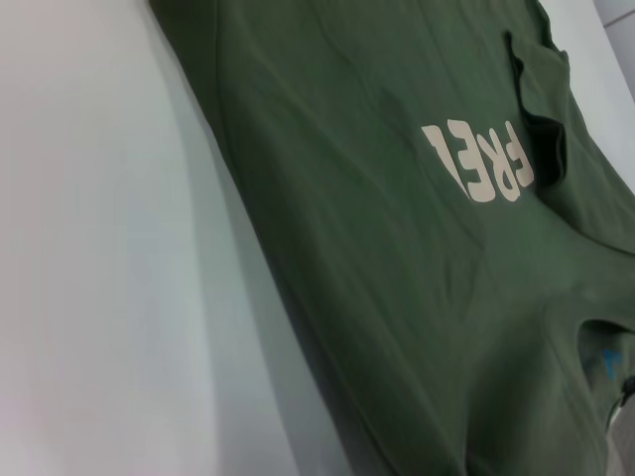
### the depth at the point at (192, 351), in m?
That's 0.185 metres.

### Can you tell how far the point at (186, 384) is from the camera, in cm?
I'd say 18.0 centimetres.

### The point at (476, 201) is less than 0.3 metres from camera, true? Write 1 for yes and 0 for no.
0

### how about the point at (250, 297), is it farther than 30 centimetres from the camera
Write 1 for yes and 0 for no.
0

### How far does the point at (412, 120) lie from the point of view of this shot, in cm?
Its depth is about 32.5 centimetres.

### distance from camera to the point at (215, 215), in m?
The depth is 0.208 metres.

